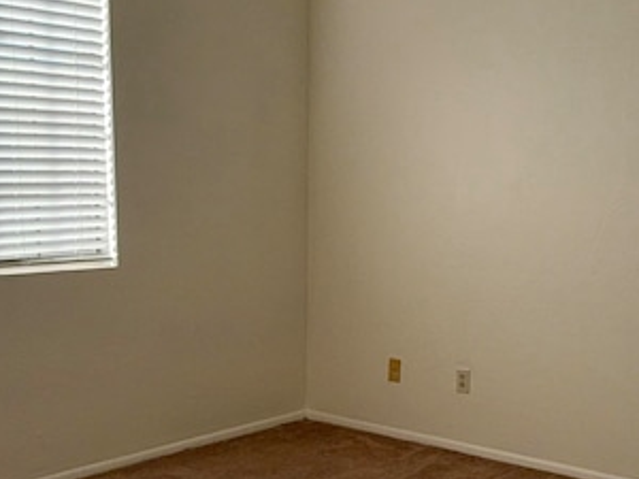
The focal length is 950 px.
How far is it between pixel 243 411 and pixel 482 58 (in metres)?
1.90

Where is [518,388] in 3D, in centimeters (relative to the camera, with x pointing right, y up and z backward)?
(83, -62, -392)

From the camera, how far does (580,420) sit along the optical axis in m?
3.74

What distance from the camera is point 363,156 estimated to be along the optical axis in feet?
14.6

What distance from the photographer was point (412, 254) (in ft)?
14.0

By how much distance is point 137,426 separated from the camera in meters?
3.94

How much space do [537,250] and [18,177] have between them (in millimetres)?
2033

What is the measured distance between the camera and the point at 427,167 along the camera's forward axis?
4.20 metres

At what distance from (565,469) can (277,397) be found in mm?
1445

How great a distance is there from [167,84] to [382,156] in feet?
3.33

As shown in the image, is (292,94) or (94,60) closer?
(94,60)

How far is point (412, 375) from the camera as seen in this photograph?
429cm

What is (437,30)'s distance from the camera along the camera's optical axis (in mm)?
4147

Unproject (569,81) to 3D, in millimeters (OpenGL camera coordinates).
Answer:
(970, 606, -3740)

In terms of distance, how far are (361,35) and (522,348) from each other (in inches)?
63.4

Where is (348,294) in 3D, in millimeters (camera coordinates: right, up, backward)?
(138, -266, -4524)

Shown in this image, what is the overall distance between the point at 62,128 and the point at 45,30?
1.18ft

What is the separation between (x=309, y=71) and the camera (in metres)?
4.64

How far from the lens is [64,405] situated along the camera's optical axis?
3.67 m

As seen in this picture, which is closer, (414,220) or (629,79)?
(629,79)
